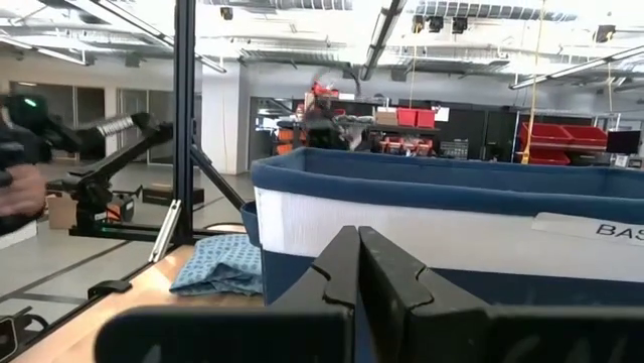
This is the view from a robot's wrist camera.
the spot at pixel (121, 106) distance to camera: 4.90 m
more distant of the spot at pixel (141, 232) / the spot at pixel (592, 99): the spot at pixel (592, 99)
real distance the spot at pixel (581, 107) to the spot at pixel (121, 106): 6.66 m
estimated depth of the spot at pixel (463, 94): 4.57 m
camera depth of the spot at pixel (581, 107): 4.48 m
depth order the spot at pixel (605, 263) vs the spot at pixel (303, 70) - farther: the spot at pixel (303, 70)
